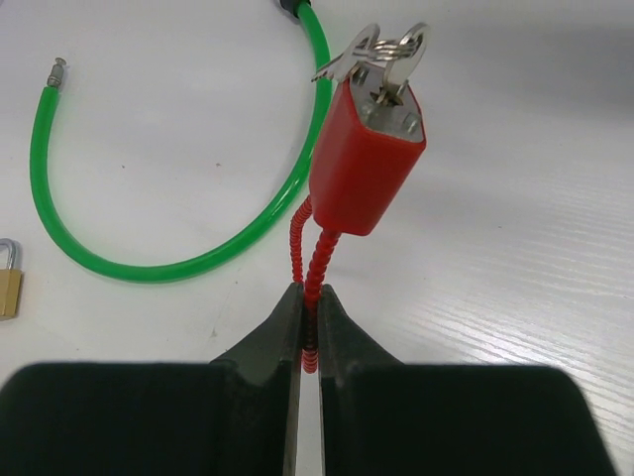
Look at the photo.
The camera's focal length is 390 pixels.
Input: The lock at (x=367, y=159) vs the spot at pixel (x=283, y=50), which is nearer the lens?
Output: Should be the lock at (x=367, y=159).
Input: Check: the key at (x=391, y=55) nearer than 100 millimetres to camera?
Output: Yes
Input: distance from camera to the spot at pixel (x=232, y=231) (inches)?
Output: Around 10.9 inches.
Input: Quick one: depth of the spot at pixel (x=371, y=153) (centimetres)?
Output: Roughly 7.7 centimetres from the viewpoint.
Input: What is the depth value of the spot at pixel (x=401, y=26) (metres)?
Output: 0.285 metres or so.
